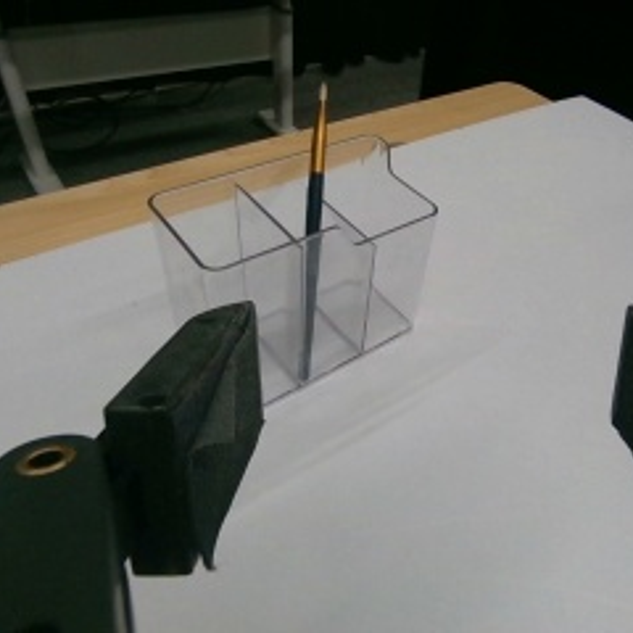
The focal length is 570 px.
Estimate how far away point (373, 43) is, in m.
2.337
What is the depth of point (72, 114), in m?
1.808
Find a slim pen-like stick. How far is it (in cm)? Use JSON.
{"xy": [315, 196], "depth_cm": 28.8}
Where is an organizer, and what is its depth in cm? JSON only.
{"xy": [236, 243], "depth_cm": 28.3}
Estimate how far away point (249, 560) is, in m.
0.241
